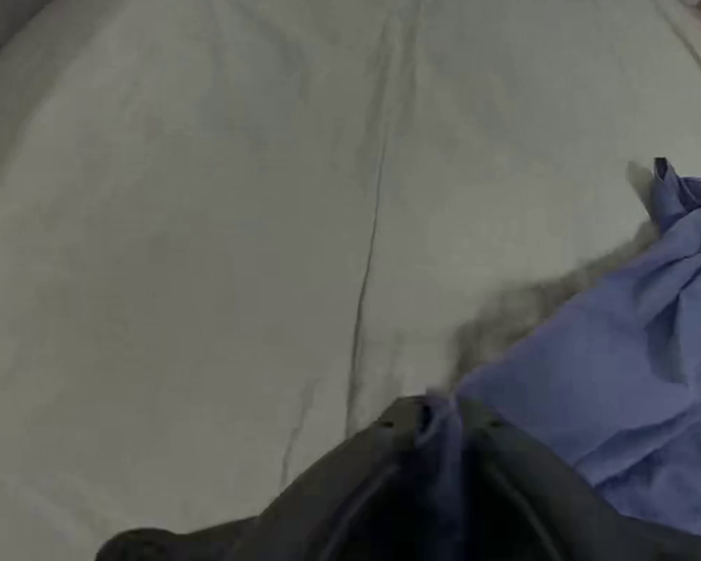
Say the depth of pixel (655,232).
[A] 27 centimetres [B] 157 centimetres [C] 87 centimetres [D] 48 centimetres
A
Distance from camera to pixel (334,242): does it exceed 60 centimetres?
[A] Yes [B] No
B
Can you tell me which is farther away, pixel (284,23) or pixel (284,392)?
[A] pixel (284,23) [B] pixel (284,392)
A
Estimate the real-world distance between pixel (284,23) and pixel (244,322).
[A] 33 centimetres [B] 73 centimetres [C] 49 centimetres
A
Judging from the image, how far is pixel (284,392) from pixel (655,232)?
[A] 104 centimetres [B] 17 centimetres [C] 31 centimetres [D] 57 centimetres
C
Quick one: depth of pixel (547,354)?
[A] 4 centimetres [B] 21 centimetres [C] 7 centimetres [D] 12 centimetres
B
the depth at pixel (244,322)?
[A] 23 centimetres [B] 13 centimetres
A
